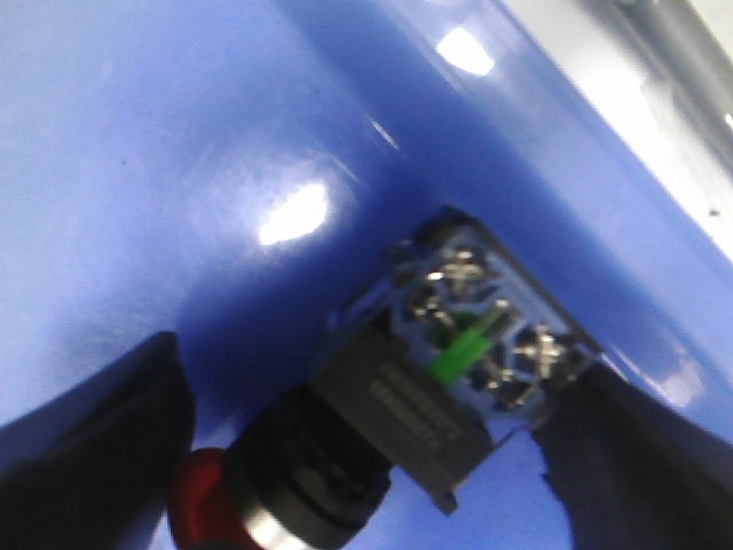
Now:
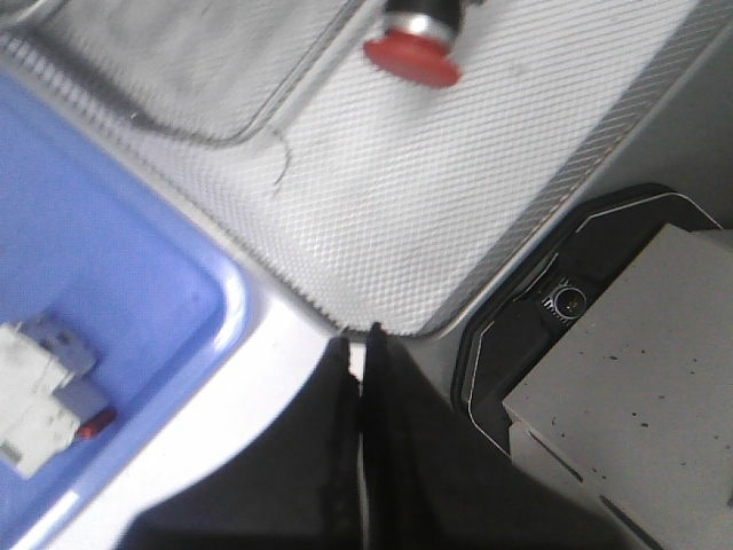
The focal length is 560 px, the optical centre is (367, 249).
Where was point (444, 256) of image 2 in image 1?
out of view
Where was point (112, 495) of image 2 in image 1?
out of view
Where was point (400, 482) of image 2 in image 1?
on the gripper
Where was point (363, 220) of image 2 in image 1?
out of view
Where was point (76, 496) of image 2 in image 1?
out of view
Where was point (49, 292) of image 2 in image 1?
out of view
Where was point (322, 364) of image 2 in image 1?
on the gripper
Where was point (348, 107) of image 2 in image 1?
out of view
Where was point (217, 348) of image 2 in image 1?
out of view
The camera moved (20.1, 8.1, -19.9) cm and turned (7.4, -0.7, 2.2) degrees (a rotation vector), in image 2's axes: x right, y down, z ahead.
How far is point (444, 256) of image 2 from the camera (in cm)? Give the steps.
Same point in image 1: out of view, so can't triangulate
Depth by eye ~ 31.4 cm
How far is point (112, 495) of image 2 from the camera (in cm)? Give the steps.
Same point in image 1: out of view, so can't triangulate
Depth by eye ~ 33.1 cm
